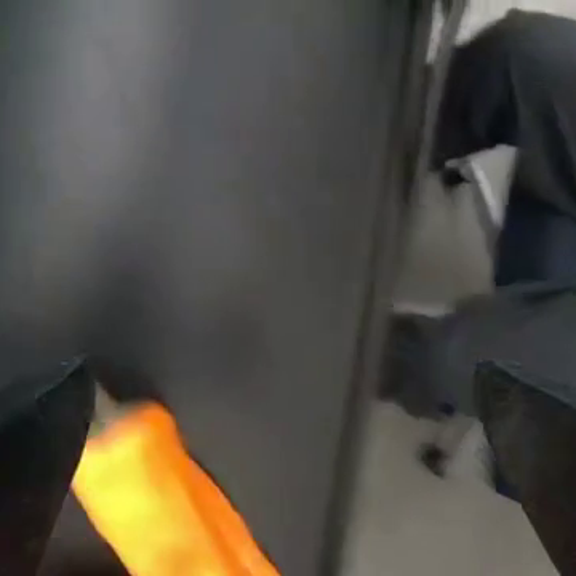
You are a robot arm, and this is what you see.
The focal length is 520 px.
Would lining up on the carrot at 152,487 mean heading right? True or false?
false

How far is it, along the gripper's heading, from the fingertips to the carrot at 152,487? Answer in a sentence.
Along the gripper's pointing direction, the carrot at 152,487 lies ahead of the fingertips by 0.035 meters.

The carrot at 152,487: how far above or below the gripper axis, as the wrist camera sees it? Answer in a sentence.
From the hand camera's perspective, the carrot at 152,487 is offset from the gripper centerline by 0.057 meters down.

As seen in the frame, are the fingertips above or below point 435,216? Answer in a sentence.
In the frame, the fingertips are below point 435,216.

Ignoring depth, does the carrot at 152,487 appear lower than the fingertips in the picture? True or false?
True.

